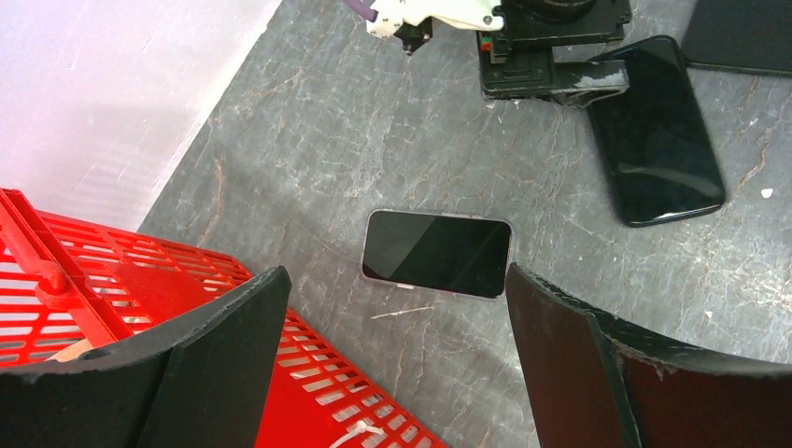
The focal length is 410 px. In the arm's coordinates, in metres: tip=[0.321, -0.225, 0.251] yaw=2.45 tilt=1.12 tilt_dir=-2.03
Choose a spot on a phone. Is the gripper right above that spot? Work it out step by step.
Phone: at (647, 120)
Spot straight below the gripper: (515, 290)
Offset right in the picture ≈ 0.116 m
Offset up in the picture ≈ 0.135 m
Picture right, in the arm's axes = (cos(yaw), sin(yaw)) = (cos(2.45), sin(2.45)) = (-0.770, 0.638)
Picture up, in the arm's axes = (-sin(yaw), cos(yaw)) = (-0.638, -0.770)
Move = offset right × picture right + offset up × picture up = 0.116 × (-0.770, 0.638) + 0.135 × (-0.638, -0.770) = (-0.175, -0.030) m
Goal = tip + move = (0.321, -0.225) + (-0.175, -0.030) = (0.146, -0.255) m
Length of the move = √((-0.175)² + (-0.030)²) = 0.178 m
Lined up (within 0.02 m)? 0.178 ≥ 0.02, so no
